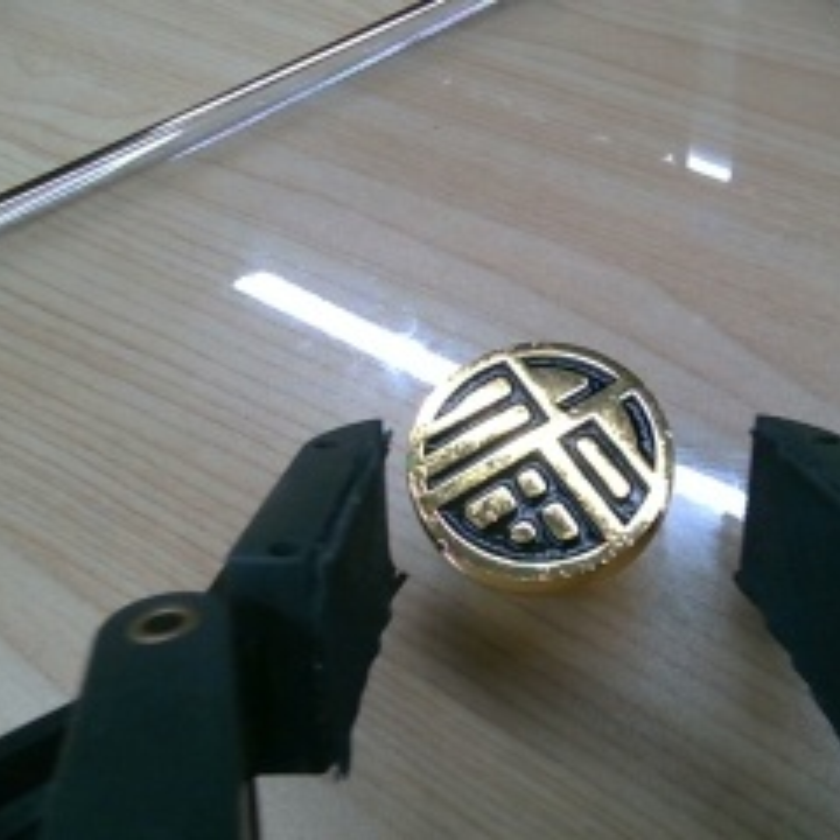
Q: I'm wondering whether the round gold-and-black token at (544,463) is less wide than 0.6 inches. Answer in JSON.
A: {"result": false}
